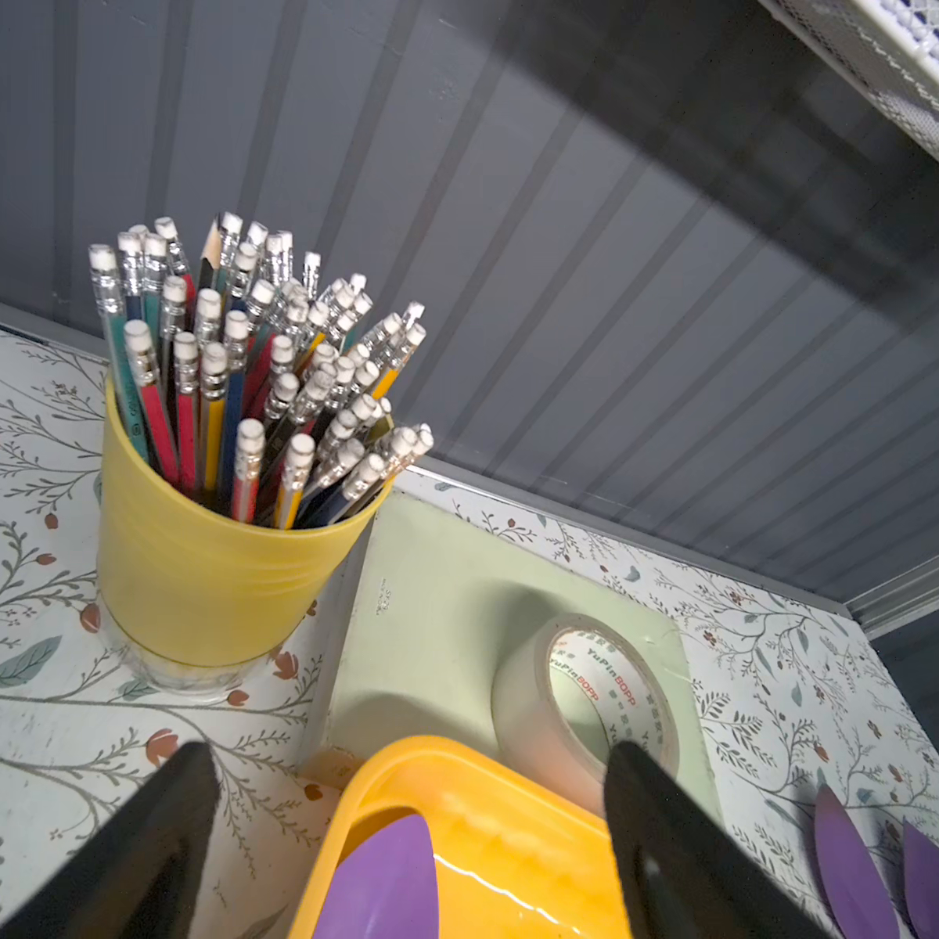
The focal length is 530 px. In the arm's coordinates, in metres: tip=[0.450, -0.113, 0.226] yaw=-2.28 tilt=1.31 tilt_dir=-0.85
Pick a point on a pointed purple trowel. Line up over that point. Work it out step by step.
Pointed purple trowel: pixel (384, 888)
Going straight down, the gripper lands at: (183, 936)
Error right in the image ~ 0.068 m
Error up in the image ~ 0.012 m
Image right, in the arm's axes = (cos(yaw), sin(yaw)) = (cos(-2.28), sin(-2.28)) = (-0.651, -0.759)
Image up, in the arm's axes = (-sin(yaw), cos(yaw)) = (0.759, -0.651)
Move = error right * image right + error up * image up = 0.068 * (-0.651, -0.759) + 0.012 * (0.759, -0.651) = (-0.035, -0.059) m
New position = tip + move = (0.450, -0.113) + (-0.035, -0.059) = (0.415, -0.172) m
Length of the move = sqrt((-0.035)**2 + (-0.059)**2) = 0.069 m
Lined up before the move (within 0.02 m)? 0.069 >= 0.02, so no
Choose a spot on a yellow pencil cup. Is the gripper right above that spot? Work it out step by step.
Yellow pencil cup: pixel (212, 584)
Going straight down, the gripper lands at: (183, 936)
Error right in the image ~ -0.036 m, after correcting for the viewing angle (in raw pixels, the point is right of the landing spot)
Error up in the image ~ 0.079 m
Image right, in the arm's axes = (cos(yaw), sin(yaw)) = (cos(-2.28), sin(-2.28)) = (-0.651, -0.759)
Image up, in the arm's axes = (-sin(yaw), cos(yaw)) = (0.759, -0.651)
Move = error right * image right + error up * image up = -0.036 * (-0.651, -0.759) + 0.079 * (0.759, -0.651) = (0.083, -0.024) m
New position = tip + move = (0.450, -0.113) + (0.083, -0.024) = (0.533, -0.137) m
Length of the move = sqrt(0.083**2 + (-0.024)**2) = 0.086 m
Lined up (within 0.02 m)? 0.086 >= 0.02, so no
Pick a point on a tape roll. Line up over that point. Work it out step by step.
Tape roll: pixel (577, 650)
Going straight down, the gripper lands at: (183, 936)
Error right in the image ~ 0.193 m
Error up in the image ~ 0.134 m
Image right, in the arm's axes = (cos(yaw), sin(yaw)) = (cos(-2.28), sin(-2.28)) = (-0.651, -0.759)
Image up, in the arm's axes = (-sin(yaw), cos(yaw)) = (0.759, -0.651)
Move = error right * image right + error up * image up = 0.193 * (-0.651, -0.759) + 0.134 * (0.759, -0.651) = (-0.024, -0.234) m
New position = tip + move = (0.450, -0.113) + (-0.024, -0.234) = (0.426, -0.347) m
Length of the move = sqrt((-0.024)**2 + (-0.234)**2) = 0.235 m
Lined up before the move (within 0.02 m)? 0.235 >= 0.02, so no
